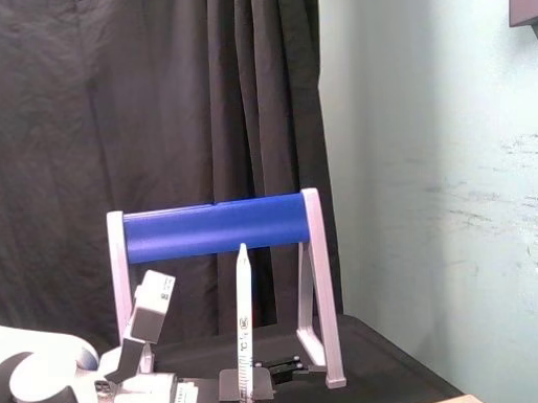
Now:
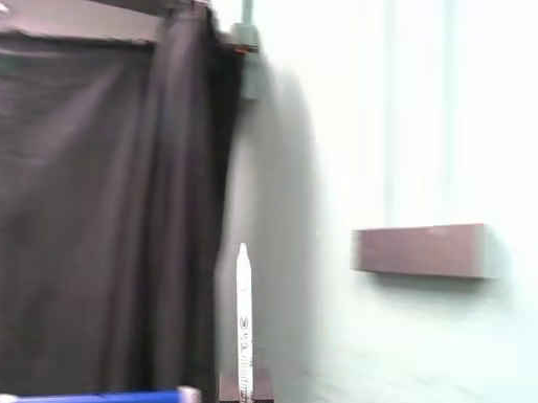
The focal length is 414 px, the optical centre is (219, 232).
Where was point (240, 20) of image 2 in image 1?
out of view
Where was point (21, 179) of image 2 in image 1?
[86, 38]
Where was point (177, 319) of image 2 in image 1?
[278, 146]
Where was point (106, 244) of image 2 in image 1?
[187, 91]
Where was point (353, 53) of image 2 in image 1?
out of view
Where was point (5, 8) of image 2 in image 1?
out of view
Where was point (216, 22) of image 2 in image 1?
out of view
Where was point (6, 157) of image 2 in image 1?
[66, 17]
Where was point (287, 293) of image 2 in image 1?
[403, 104]
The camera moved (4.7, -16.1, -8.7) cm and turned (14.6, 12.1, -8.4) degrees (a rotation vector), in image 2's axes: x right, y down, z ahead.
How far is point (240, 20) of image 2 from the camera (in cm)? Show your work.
Same point in image 1: out of view, so can't triangulate
Depth by eye ~ 145.6 cm
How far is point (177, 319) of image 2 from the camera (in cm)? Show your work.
Same point in image 1: (278, 146)
Lens distortion: small
With the camera's turn undone = (278, 146) rotated by (-14.6, -12.1, 8.4) degrees = (194, 256)
Disparity in y = 256 - 319 = -63 px
Pixels from centre = 256 - 232 = 24 px
Depth = (focal length * move down - pixels from centre * move ahead) / disparity = (414 * (-16.1) - 24 * (-8.7)) / (-63) = (-6665.4 - (-208.8)) / (-63) = -6456.6 / (-63) = 102.5 cm
